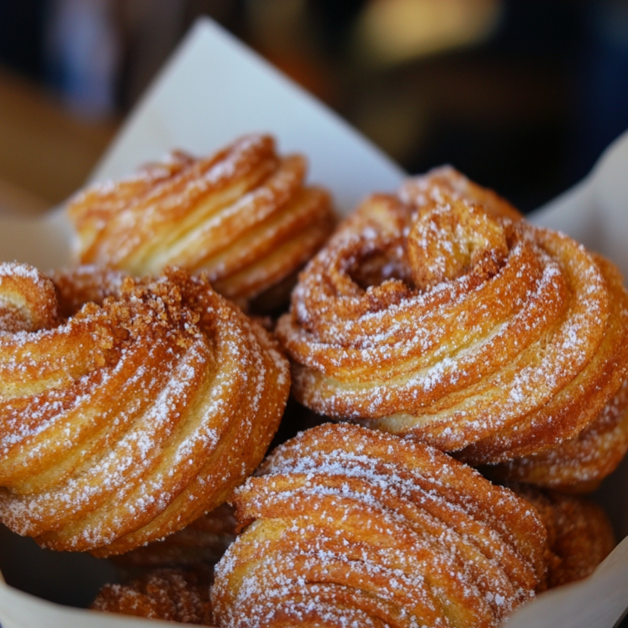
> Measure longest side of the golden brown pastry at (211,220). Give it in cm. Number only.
7.0
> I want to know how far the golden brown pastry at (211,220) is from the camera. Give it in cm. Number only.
29.3
